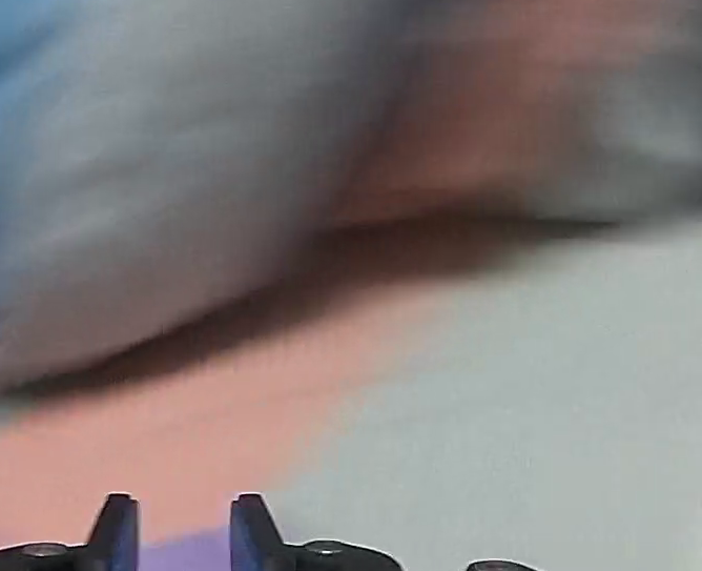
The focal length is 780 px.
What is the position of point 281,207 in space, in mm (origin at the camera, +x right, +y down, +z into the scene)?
(-29, -33, 324)

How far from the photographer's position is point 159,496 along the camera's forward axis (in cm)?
29.0

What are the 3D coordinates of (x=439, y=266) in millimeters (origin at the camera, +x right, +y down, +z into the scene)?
(44, -9, 381)

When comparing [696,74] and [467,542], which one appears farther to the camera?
[696,74]

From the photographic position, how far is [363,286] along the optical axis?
0.378 metres

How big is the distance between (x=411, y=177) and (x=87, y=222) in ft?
0.487

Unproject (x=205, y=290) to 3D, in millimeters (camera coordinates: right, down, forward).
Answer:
(-63, 2, 334)

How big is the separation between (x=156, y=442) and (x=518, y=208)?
0.681ft

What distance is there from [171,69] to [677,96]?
23.0 centimetres

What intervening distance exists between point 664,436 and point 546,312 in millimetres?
86

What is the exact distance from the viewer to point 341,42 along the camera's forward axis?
0.287 metres

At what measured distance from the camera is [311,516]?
27.2cm

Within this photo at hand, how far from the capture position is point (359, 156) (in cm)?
33.7

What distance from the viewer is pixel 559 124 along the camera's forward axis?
0.346 metres

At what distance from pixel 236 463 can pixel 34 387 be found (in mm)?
127

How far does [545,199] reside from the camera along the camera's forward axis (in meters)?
0.378

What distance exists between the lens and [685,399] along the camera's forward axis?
286mm

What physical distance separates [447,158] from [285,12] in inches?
4.27

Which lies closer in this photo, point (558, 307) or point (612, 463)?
point (612, 463)

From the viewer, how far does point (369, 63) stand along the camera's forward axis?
30.1 cm
